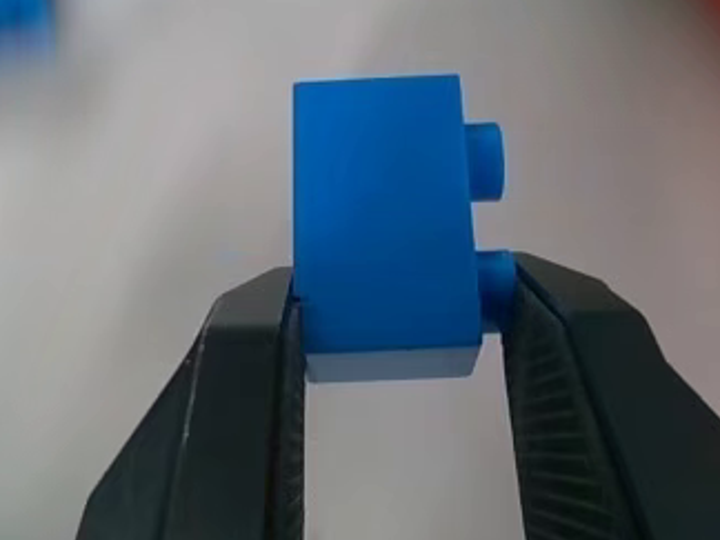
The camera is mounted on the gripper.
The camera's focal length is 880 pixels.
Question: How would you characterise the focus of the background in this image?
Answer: Blurred and out of focus.

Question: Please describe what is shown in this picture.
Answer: Two dark gripper fingers grasp a blue toy brick above a pale surface, with a blurred blue object at the upper left and a bit of red at the upper right corner.

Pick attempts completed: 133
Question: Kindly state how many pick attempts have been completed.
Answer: 133 pick attempts.

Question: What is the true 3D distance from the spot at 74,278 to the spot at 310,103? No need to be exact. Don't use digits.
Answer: Seven centimetres

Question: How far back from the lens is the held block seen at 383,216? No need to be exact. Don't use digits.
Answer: Nine centimetres

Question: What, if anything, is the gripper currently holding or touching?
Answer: The gripper is holding a blue toy brick with two visible studs.

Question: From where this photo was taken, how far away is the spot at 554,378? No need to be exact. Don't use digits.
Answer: Eight centimetres

